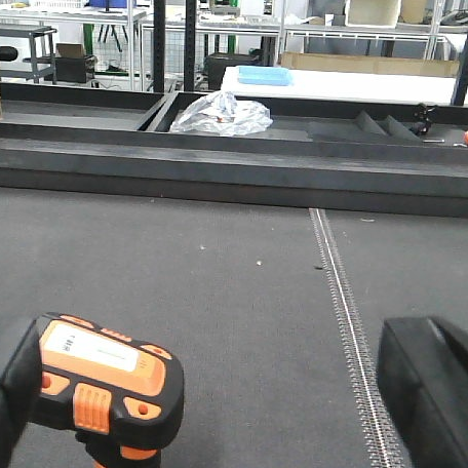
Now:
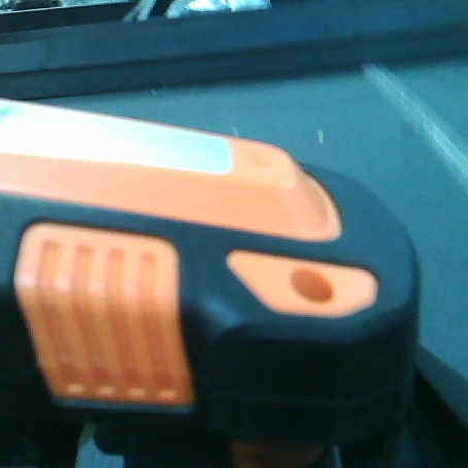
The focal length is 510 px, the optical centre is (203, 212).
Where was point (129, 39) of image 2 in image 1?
[141, 162]
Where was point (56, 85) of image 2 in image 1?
[81, 185]
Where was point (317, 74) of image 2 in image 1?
[276, 207]
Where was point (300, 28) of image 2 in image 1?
[266, 173]
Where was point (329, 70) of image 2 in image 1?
[286, 205]
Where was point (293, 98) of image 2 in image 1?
[251, 225]
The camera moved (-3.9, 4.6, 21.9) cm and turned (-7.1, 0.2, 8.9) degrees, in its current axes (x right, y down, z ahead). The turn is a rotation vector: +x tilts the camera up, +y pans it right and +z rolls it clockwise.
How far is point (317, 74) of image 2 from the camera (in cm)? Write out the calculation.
In image 1: (276, 207)
Lens distortion: small
Corrected for the turn = (276, 207) rotated by (7.1, -0.2, -8.9) degrees = (268, 132)
Shift in y = 132 - 74 = 58 px
Pixels from centre = 132 - 212 = -80 px
Depth = (focal length * move down - pixels from centre * move ahead) / shift = (510 * 4.6 - (-80) * 21.9) / 58 = (2346 - (-1752)) / 58 = 4098 / 58 = 70.7 cm
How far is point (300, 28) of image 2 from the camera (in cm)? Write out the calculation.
In image 1: (266, 173)
Lens distortion: small
Corrected for the turn = (266, 173) rotated by (7.1, -0.2, -8.9) degrees = (253, 99)
Shift in y = 99 - 28 = 71 px
Pixels from centre = 99 - 212 = -113 px
Depth = (focal length * move down - pixels from centre * move ahead) / shift = (510 * 4.6 - (-113) * 21.9) / 71 = (2346 - (-2474.7)) / 71 = 4820.7 / 71 = 67.9 cm
